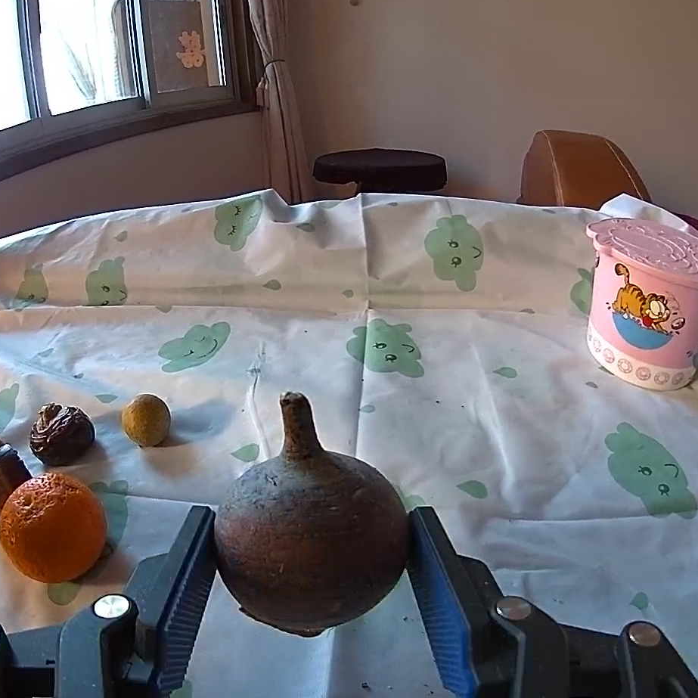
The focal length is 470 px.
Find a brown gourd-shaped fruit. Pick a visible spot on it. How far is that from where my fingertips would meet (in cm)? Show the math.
Where the fingertips would meet: at (312, 524), depth ≈ 12.9 cm
Brown gourd-shaped fruit: at (313, 528), depth ≈ 9.5 cm
Forward = object depth - fingertip depth = 9.5 - 12.9 = -3.4 cm
Right of the fingertips ≈ 0.0 cm
Down from the fingertips ≈ -0.9 cm
Distance = √(forward² + right² + down²) = √((-3.4)² + 0.0² + (-0.9)²) = 3.5 cm
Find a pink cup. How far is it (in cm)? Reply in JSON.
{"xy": [662, 283], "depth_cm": 19.3}
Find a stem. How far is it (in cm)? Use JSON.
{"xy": [301, 443], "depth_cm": 10.6}
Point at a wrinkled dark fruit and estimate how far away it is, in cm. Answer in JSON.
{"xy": [61, 436], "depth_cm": 21.0}
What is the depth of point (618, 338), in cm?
23.4
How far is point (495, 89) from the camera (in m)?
1.743
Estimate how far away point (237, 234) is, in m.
0.357
